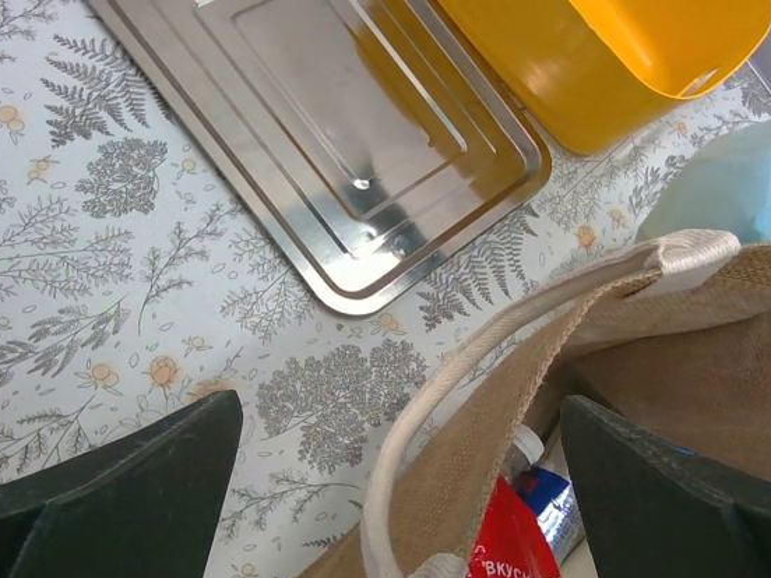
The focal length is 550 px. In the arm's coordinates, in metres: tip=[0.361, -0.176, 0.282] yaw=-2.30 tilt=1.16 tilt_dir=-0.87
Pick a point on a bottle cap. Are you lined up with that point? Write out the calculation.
Bottle cap: at (528, 447)
Going straight down, the gripper lands at: (290, 455)
Error right in the image ≈ 0.163 m
Error up in the image ≈ 0.006 m
Image right, in the arm's axes = (cos(yaw), sin(yaw)) = (cos(-2.30), sin(-2.30)) = (-0.666, -0.746)
Image up, in the arm's axes = (-sin(yaw), cos(yaw)) = (0.746, -0.666)
Move = error right × image right + error up × image up = 0.163 × (-0.666, -0.746) + 0.006 × (0.746, -0.666) = (-0.104, -0.126) m
Target = tip + move = (0.361, -0.176) + (-0.104, -0.126) = (0.257, -0.302) m
Length of the move = √((-0.104)² + (-0.126)²) = 0.163 m
Lined up (within 0.02 m)? 0.163 ≥ 0.02, so no
